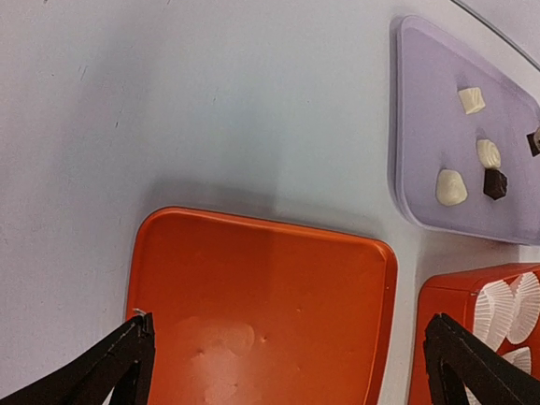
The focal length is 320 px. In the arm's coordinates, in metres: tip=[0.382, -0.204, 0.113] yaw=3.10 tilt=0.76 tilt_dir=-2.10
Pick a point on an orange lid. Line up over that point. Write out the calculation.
Orange lid: pixel (273, 311)
Where the gripper would land: (221, 292)
Gap right in the image ≈ 0.035 m
Gap up in the image ≈ -0.014 m
Image right, in the arm's axes = (cos(yaw), sin(yaw)) = (cos(3.10), sin(3.10)) = (-0.999, 0.042)
Image up, in the arm's axes = (-sin(yaw), cos(yaw)) = (-0.042, -0.999)
Move = gap right · image right + gap up · image up = 0.035 · (-0.999, 0.042) + (-0.014) · (-0.042, -0.999) = (-0.034, 0.015) m
Goal = tip + move = (0.382, -0.204) + (-0.034, 0.015) = (0.348, -0.189) m
Length of the move = √((-0.034)² + 0.015²) = 0.037 m
Lined up before the move (within 0.02 m)? 0.037 ≥ 0.02, so no
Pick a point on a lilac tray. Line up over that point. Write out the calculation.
Lilac tray: pixel (436, 136)
Where the gripper would land: (221, 292)
Gap right in the image ≈ 0.194 m
Gap up in the image ≈ 0.128 m
Image right, in the arm's axes = (cos(yaw), sin(yaw)) = (cos(3.10), sin(3.10)) = (-0.999, 0.042)
Image up, in the arm's axes = (-sin(yaw), cos(yaw)) = (-0.042, -0.999)
Move = gap right · image right + gap up · image up = 0.194 · (-0.999, 0.042) + 0.128 · (-0.042, -0.999) = (-0.199, -0.120) m
Goal = tip + move = (0.382, -0.204) + (-0.199, -0.120) = (0.183, -0.324) m
Length of the move = √((-0.199)² + (-0.120)²) = 0.232 m
Lined up before the move (within 0.02 m)? 0.232 ≥ 0.02, so no
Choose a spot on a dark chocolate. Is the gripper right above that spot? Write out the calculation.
Dark chocolate: pixel (495, 180)
Where the gripper would land: (221, 292)
Gap right in the image ≈ 0.274 m
Gap up in the image ≈ 0.087 m
Image right, in the arm's axes = (cos(yaw), sin(yaw)) = (cos(3.10), sin(3.10)) = (-0.999, 0.042)
Image up, in the arm's axes = (-sin(yaw), cos(yaw)) = (-0.042, -0.999)
Move = gap right · image right + gap up · image up = 0.274 · (-0.999, 0.042) + 0.087 · (-0.042, -0.999) = (-0.277, -0.075) m
Goal = tip + move = (0.382, -0.204) + (-0.277, -0.075) = (0.105, -0.279) m
Length of the move = √((-0.277)² + (-0.075)²) = 0.287 m
Lined up (within 0.02 m)? 0.287 ≥ 0.02, so no
